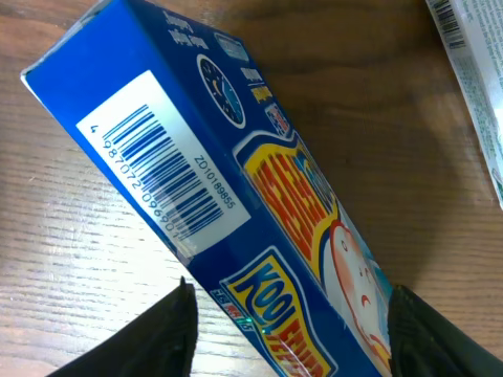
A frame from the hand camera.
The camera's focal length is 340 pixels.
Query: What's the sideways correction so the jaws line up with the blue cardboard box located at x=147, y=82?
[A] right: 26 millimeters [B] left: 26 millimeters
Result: B
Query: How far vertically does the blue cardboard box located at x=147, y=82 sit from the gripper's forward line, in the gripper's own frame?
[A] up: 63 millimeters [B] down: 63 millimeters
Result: A
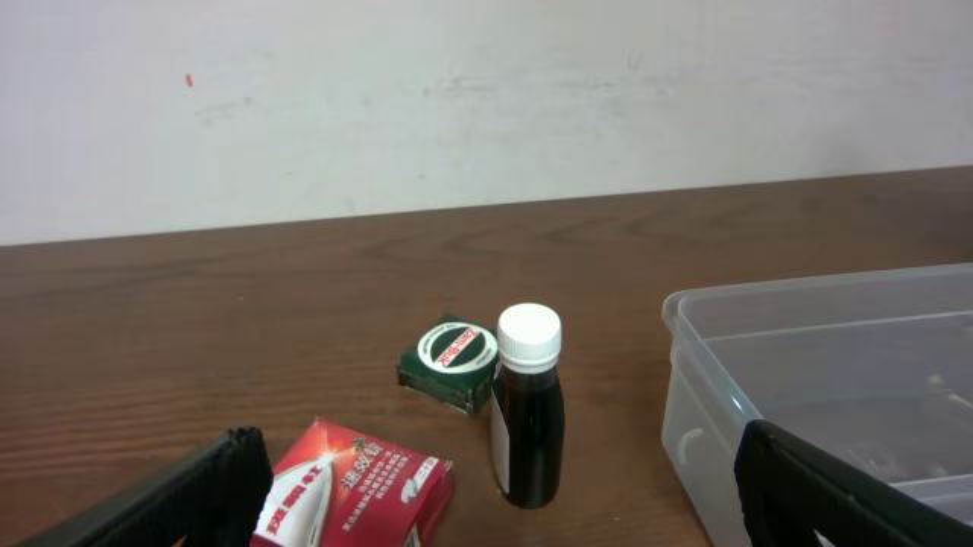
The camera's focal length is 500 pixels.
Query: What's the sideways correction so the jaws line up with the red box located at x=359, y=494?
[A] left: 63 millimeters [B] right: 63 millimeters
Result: A
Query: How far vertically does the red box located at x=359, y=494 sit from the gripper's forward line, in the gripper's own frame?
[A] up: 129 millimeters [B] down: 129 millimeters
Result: B
